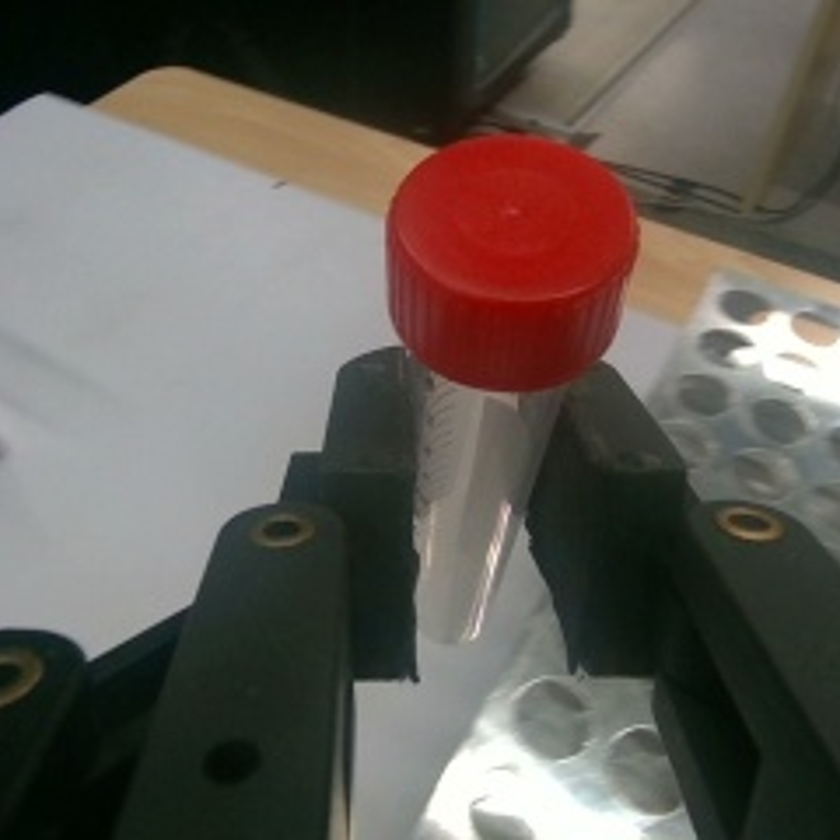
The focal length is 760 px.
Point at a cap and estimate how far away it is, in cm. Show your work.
Location: (512, 218)
Edge pixels: (511, 138), (511, 390)
Apparent size = 390 - 138 = 252 px
Physical size ≈ 2.3 cm
Distance from the camera = focal length · physical size / apparent size = 760 · 2.3 / 252 = 6.9 cm
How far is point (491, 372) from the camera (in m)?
0.07
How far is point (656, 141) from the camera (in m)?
1.75
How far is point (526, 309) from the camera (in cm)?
6.2
